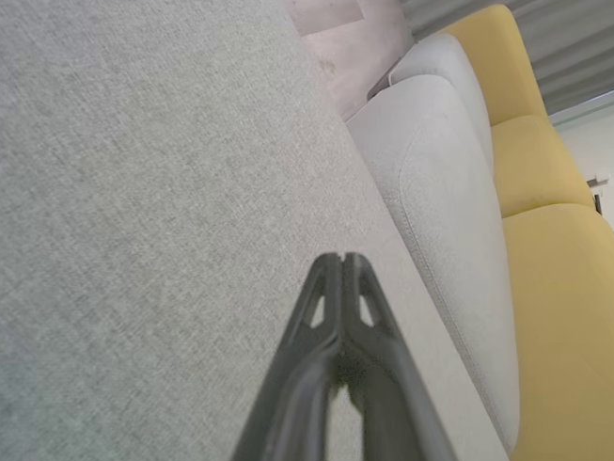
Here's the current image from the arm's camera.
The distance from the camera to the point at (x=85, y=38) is 0.17m.
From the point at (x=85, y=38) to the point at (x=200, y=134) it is 0.06m.
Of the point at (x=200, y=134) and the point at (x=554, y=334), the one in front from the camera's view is the point at (x=200, y=134).
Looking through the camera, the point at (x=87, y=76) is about 0.16m away.
